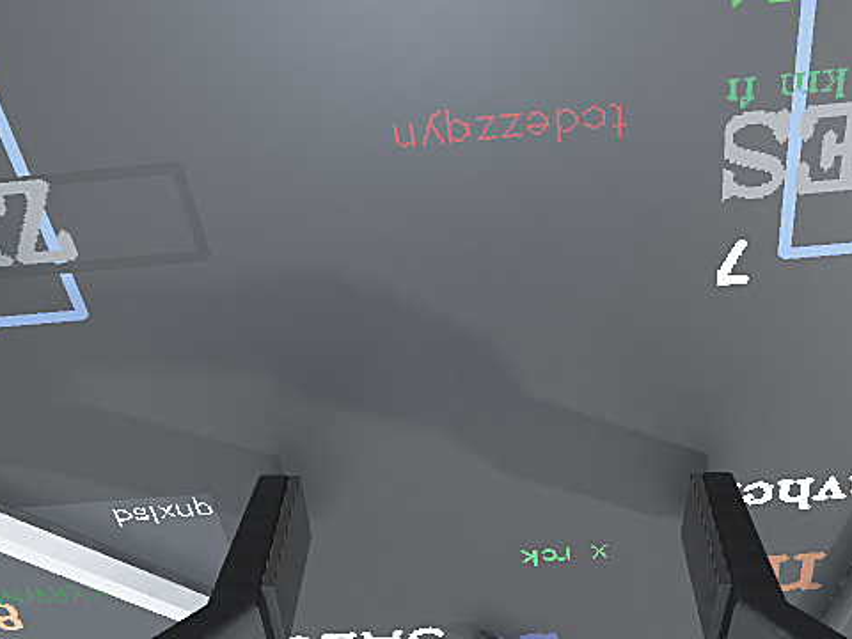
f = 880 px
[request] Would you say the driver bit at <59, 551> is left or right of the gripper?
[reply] left
